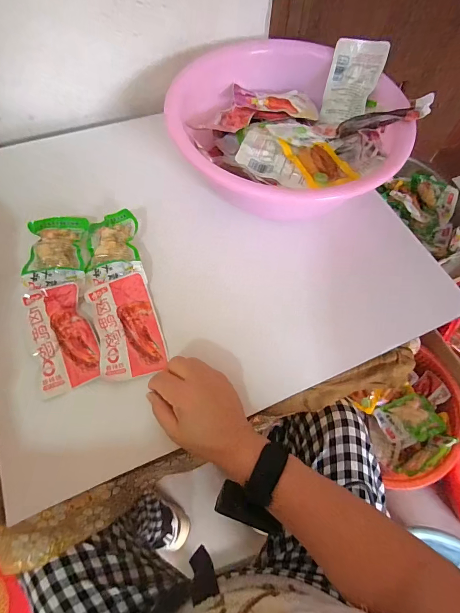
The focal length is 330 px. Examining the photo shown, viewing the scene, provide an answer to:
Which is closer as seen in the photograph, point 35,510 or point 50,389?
point 35,510

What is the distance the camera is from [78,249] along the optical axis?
45.6 cm

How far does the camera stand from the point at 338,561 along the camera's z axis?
0.280 m

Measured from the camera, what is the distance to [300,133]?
489mm

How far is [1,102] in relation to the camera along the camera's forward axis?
0.520 meters

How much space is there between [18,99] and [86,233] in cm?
26.4

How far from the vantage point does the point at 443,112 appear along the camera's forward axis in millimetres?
1145

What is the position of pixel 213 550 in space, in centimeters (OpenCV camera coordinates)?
(-3.7, 54.2, 74.0)

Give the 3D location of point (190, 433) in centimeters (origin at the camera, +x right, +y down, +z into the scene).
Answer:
(-4.0, 12.8, 33.7)

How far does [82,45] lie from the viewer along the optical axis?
19.74 inches

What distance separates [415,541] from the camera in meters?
0.282

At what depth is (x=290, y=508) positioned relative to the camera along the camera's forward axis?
1.004 ft

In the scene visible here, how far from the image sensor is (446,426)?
790 millimetres

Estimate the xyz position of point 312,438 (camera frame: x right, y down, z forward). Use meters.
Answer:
(0.113, 0.181, 0.458)

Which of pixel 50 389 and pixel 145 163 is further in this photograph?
pixel 145 163

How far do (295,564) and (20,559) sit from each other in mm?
318

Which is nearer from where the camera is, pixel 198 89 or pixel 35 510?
pixel 35 510

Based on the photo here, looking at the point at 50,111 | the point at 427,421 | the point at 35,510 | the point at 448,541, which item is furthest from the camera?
the point at 427,421

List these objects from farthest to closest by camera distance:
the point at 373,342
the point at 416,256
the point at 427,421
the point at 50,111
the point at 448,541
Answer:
1. the point at 427,421
2. the point at 448,541
3. the point at 50,111
4. the point at 416,256
5. the point at 373,342

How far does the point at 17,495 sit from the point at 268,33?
0.772 metres

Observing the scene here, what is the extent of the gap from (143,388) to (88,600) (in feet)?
0.777

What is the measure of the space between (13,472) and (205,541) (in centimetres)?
55.9

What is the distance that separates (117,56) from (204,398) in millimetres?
545
